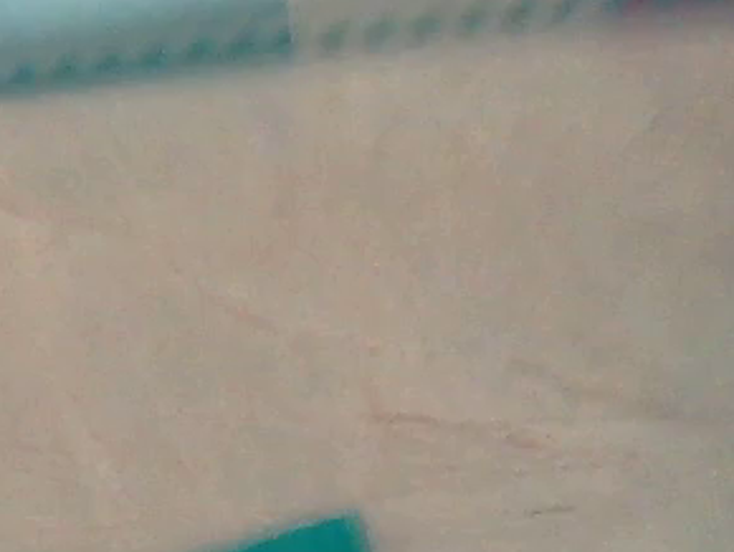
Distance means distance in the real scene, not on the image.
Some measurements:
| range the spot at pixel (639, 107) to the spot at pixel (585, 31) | 1.1 inches |
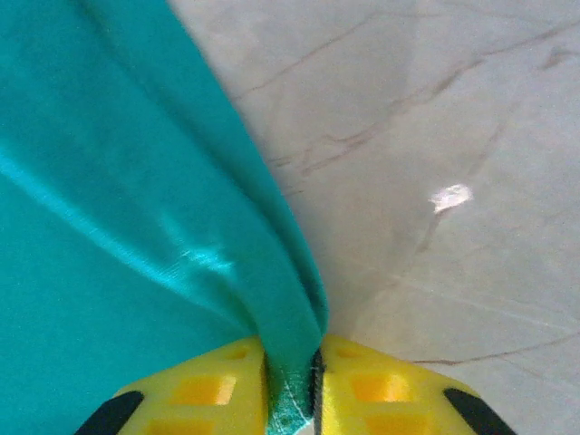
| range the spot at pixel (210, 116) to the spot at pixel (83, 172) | 1.2 inches |
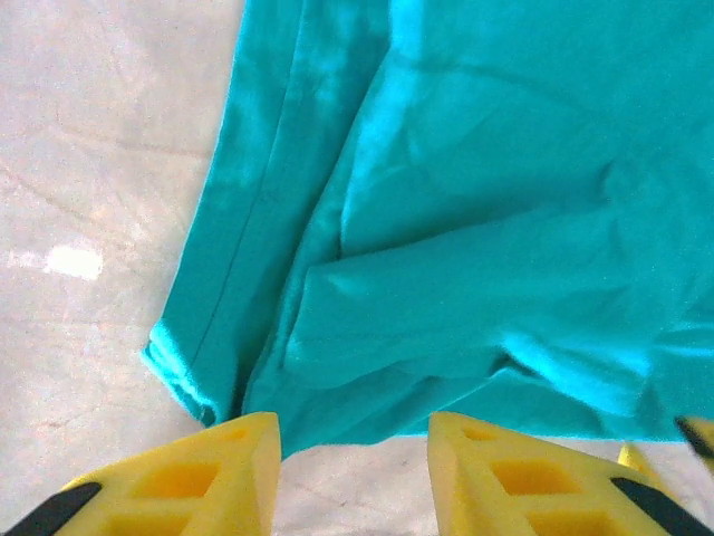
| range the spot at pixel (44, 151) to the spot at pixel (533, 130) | 6.2 inches |
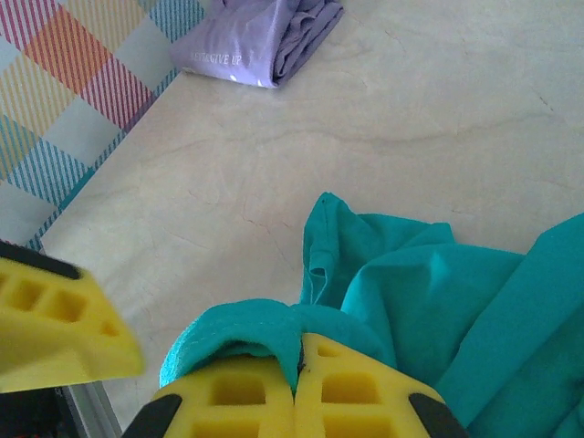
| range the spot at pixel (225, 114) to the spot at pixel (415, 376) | 15.3 inches |
